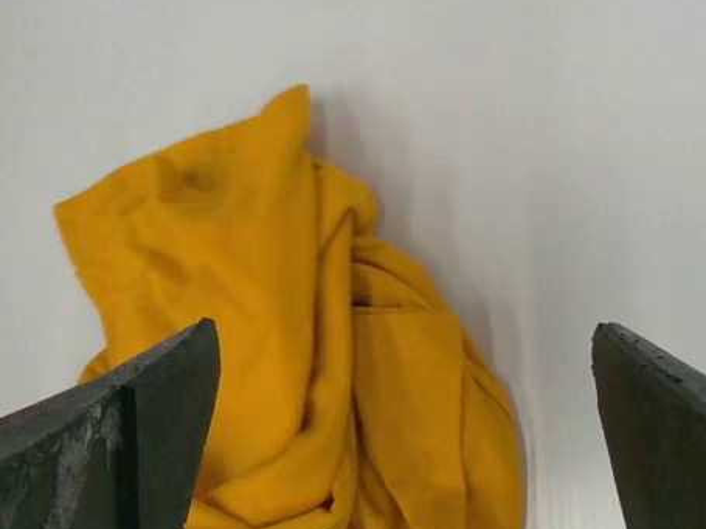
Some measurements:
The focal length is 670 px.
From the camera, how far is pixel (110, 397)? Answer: 10.3 cm
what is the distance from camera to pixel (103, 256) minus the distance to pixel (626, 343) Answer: 28.8 cm
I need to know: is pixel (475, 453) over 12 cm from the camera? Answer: yes
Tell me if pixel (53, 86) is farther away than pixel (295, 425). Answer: yes
